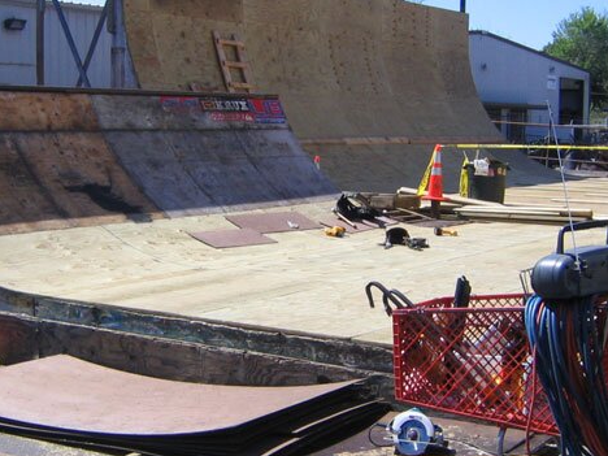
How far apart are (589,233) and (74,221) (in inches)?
271

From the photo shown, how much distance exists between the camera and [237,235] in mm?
11702

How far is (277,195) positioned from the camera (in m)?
13.9

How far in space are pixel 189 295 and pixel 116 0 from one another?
11.8 meters

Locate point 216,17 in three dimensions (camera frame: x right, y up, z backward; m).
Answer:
(-1.98, 4.75, -20.73)

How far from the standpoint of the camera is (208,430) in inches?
210

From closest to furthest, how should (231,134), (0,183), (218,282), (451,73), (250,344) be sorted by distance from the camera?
(250,344) → (218,282) → (0,183) → (231,134) → (451,73)

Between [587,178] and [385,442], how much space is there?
22.7 m

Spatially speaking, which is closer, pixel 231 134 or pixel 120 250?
pixel 120 250

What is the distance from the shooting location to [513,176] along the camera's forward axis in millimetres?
24429

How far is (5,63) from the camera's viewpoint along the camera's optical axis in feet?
89.4

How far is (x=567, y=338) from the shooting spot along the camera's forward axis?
151 inches

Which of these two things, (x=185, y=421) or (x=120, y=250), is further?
(x=120, y=250)

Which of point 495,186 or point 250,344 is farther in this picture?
point 495,186

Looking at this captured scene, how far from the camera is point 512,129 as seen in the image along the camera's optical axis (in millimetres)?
43833

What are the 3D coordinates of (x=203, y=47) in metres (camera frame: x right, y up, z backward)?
(-2.20, 3.96, -20.13)

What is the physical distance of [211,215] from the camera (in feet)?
41.1

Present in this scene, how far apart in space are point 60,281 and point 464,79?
21073 millimetres

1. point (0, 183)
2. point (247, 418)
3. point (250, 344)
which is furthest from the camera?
point (0, 183)

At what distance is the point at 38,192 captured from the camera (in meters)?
11.3

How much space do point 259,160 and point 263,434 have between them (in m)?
9.42

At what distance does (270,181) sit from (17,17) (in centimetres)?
1650

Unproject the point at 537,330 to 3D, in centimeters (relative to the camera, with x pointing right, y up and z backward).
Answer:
(102, -45, -392)
